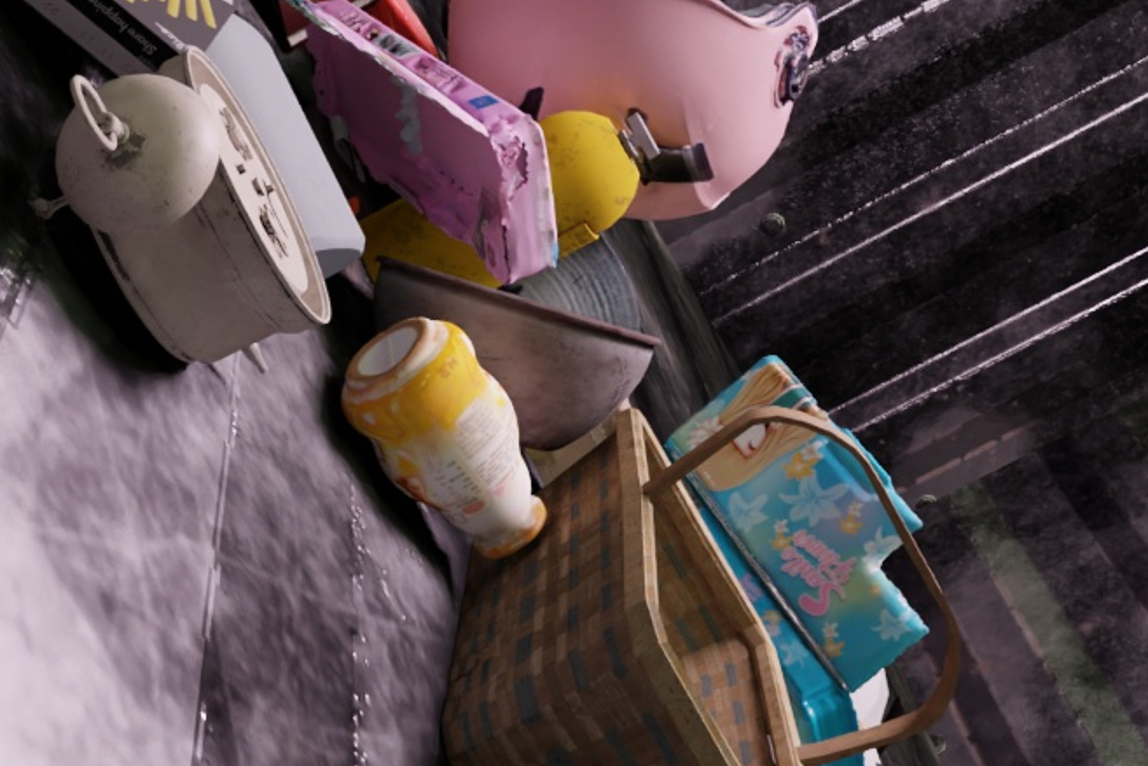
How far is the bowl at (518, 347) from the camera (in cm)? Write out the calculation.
Opposite edges: (373, 282), (651, 366)
Physical size ≈ 14.1 cm
Size in pixels = sqrt((651 - 373)^2 + (366 - 282)^2) = 290 px
Focal length ≈ 1600 px
Depth = focal length * physical size / size in pixels = 1600 * 14.1 / 290 = 77.8 cm
